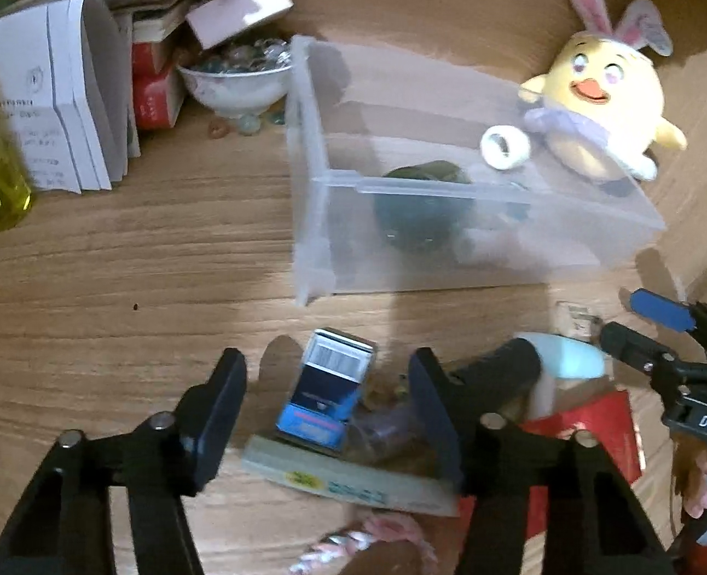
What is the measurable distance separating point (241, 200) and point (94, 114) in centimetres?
10.7

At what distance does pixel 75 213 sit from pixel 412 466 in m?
0.24

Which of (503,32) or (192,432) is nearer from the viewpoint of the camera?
(192,432)

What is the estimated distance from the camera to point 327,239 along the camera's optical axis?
0.12m

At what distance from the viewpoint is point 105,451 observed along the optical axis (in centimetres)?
6.0

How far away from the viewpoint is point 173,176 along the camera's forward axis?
7.54 inches

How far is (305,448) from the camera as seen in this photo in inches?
4.75

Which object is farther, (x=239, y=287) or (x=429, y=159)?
(x=429, y=159)

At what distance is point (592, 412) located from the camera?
13.0 cm

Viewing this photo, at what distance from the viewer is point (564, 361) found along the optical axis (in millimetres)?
158

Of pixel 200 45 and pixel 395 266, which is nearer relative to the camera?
pixel 395 266

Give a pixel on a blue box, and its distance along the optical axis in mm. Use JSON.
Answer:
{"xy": [329, 392], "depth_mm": 132}

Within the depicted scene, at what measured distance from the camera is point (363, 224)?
0.12m

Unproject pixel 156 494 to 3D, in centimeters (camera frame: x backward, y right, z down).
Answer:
(-4.9, -3.8, 4.2)

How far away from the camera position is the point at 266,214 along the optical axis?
0.19 m

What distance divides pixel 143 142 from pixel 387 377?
0.24 m

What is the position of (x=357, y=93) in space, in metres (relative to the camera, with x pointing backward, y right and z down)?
(-0.222, 0.005, -0.144)

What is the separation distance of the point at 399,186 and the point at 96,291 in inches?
6.12
